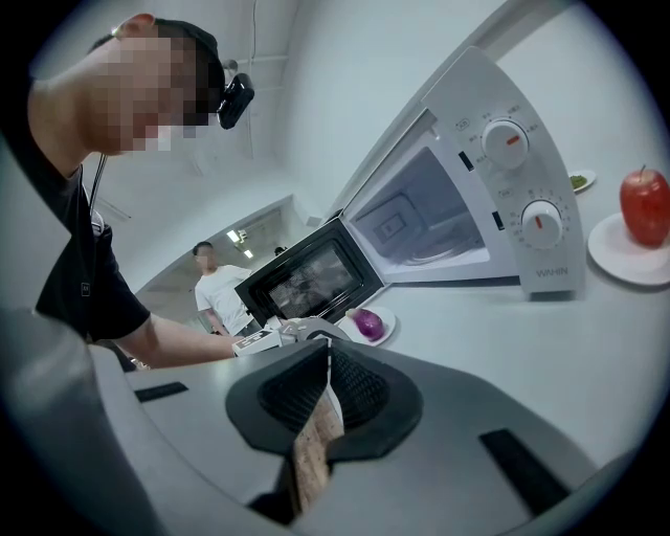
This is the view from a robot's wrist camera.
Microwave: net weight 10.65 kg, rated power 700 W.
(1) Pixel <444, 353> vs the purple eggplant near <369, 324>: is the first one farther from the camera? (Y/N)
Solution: N
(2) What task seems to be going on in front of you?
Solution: Putting food in a microwave
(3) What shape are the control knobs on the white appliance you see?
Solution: The control knobs are round.
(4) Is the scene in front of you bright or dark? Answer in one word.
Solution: Bright
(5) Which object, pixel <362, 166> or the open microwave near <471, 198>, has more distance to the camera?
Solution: Pixel <362, 166> sits farther back.
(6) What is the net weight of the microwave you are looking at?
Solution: 10.65 kg
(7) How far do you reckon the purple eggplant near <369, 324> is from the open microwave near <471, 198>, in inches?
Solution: 10.0 inches
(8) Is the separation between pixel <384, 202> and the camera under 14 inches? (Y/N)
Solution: N
